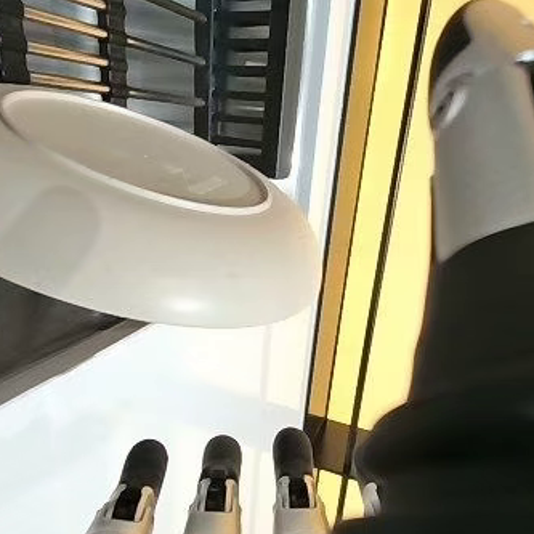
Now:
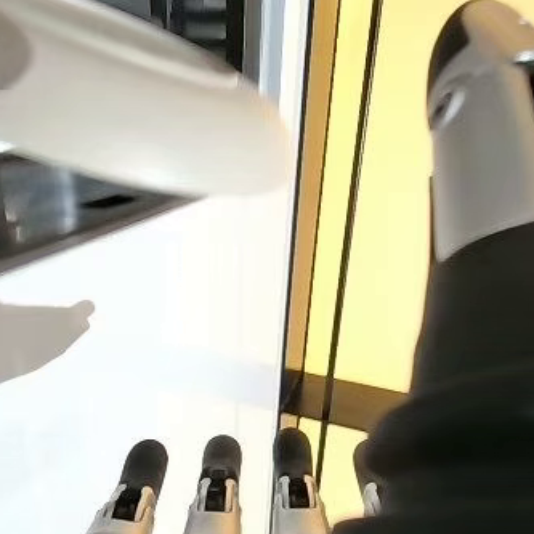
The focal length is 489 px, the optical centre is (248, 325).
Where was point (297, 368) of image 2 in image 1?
[320, 414]
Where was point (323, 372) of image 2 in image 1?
[346, 421]
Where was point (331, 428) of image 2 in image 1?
[351, 480]
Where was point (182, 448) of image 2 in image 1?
hidden
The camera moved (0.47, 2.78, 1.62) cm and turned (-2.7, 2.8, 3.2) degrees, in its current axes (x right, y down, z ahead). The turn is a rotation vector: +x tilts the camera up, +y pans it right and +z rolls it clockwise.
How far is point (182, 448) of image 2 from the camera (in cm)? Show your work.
Match in image 1: hidden, so can't triangulate
Depth ≈ 39.6 cm
